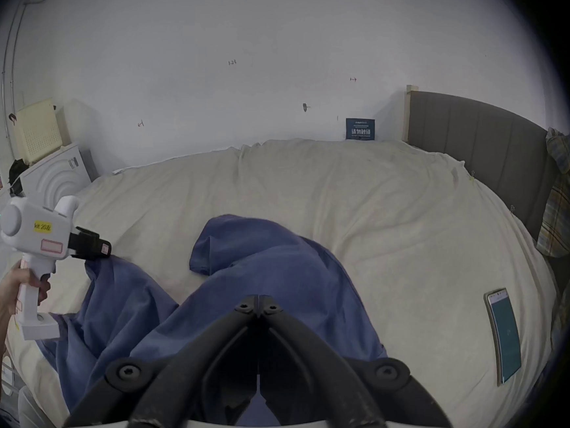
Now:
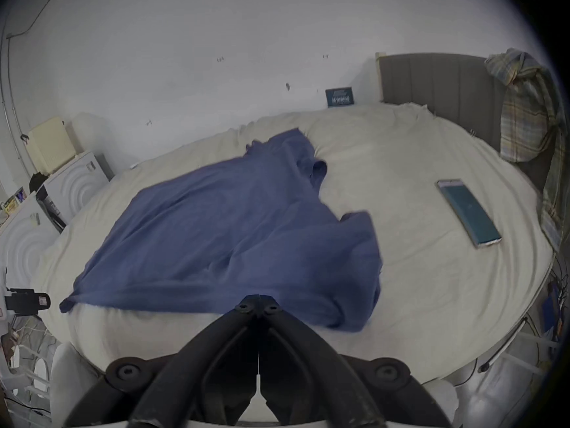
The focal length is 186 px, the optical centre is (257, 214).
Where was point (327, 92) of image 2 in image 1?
[348, 121]
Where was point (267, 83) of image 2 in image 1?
[281, 100]
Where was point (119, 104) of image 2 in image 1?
[112, 97]
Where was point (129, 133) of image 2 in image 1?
[119, 132]
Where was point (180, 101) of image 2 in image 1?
[178, 105]
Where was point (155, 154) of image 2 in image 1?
[144, 161]
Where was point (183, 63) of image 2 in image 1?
[189, 61]
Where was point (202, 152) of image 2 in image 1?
[191, 177]
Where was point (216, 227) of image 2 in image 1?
hidden
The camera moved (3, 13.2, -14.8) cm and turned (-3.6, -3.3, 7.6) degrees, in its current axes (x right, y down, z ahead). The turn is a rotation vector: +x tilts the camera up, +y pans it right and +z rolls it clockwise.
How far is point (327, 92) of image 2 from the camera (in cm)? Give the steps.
Match in image 1: (348, 121)
Lens distortion: too large to triangulate
Estimated depth ≈ 92.7 cm
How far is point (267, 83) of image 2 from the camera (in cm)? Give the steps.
Match in image 1: (281, 100)
Lens distortion: too large to triangulate
Estimated depth ≈ 93.4 cm
